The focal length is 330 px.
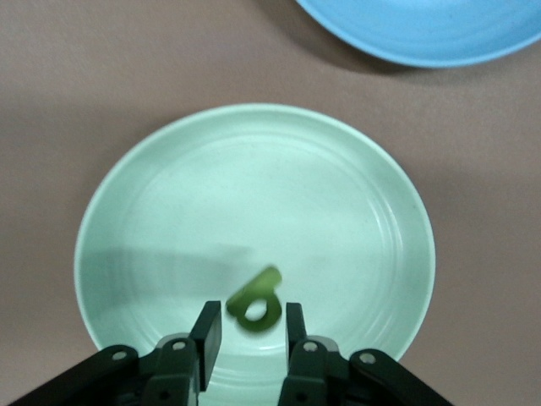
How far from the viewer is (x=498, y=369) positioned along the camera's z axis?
24.8cm

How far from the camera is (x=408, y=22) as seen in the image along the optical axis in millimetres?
172

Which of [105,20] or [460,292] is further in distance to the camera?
[460,292]

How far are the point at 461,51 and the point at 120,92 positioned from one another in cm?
18.0

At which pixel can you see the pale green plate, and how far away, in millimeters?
[355, 203], 193 millimeters

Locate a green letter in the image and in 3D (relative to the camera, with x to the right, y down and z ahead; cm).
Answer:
(254,303), at (-1.2, 6.2, 21.1)

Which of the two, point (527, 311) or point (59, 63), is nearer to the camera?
point (59, 63)

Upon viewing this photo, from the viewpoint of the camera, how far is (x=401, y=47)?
0.167m

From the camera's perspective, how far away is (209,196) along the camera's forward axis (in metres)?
0.185

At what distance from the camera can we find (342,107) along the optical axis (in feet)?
0.607

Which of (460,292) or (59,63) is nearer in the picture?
(59,63)

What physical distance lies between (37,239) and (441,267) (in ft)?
0.839

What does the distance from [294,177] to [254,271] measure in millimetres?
64

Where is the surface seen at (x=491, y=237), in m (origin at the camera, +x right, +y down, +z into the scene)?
(0.145, 0.020, 0.215)

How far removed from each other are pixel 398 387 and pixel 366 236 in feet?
0.370

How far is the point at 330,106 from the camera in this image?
0.184 meters

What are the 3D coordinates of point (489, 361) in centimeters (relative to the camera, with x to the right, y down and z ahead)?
(16.3, 11.7, 24.5)

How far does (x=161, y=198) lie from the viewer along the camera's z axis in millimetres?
180

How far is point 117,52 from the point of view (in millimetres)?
169
